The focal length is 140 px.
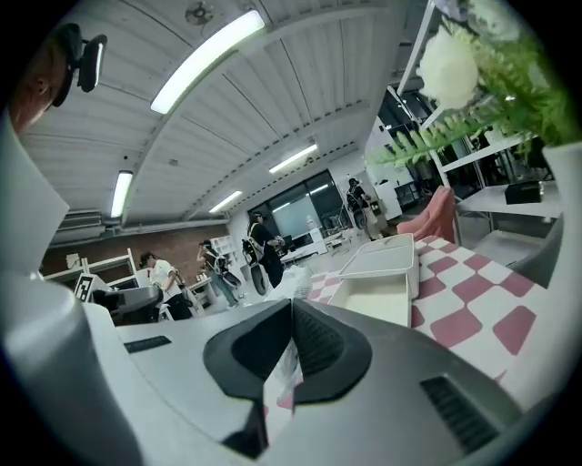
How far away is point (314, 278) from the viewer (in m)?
0.62

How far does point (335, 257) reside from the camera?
349.9cm

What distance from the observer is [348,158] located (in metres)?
4.00

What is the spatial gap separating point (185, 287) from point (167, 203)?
2.41 metres

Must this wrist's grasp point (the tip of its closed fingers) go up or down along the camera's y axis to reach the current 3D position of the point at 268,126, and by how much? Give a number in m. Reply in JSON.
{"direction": "up", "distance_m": 1.970}

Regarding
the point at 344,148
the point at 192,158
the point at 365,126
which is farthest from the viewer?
the point at 344,148

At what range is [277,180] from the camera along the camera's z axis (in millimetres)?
4824

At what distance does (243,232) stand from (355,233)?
13.658ft

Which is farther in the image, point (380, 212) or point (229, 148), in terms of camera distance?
point (380, 212)

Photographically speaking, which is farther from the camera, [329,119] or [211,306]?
[211,306]

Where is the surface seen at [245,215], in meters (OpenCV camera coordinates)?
(-1.828, -0.637, 5.315)

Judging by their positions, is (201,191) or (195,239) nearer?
(201,191)

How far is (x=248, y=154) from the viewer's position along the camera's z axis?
8.916 feet

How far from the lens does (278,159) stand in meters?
3.49

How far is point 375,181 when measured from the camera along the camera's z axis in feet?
11.98

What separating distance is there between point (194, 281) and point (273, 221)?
340.5 centimetres

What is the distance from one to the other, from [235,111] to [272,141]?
3.770ft

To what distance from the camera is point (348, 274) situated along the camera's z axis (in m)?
0.34

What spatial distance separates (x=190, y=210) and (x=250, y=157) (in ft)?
8.76

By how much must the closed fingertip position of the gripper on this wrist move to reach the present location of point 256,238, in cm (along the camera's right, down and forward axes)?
(-49.1, 4.6, 182.3)

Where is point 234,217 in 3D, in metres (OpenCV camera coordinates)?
(-2.396, -0.587, 5.452)

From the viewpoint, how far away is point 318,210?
4689 mm

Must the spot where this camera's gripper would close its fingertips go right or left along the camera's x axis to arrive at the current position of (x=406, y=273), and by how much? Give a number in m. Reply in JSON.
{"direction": "right", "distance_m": 0.252}

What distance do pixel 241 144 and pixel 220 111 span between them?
0.88m

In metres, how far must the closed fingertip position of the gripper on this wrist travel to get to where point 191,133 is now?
2.57

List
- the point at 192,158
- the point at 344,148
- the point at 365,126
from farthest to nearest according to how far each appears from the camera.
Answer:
the point at 344,148 > the point at 365,126 > the point at 192,158

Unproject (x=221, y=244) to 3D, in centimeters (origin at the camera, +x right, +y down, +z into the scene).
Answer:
(-267.5, 50.5, 488.1)
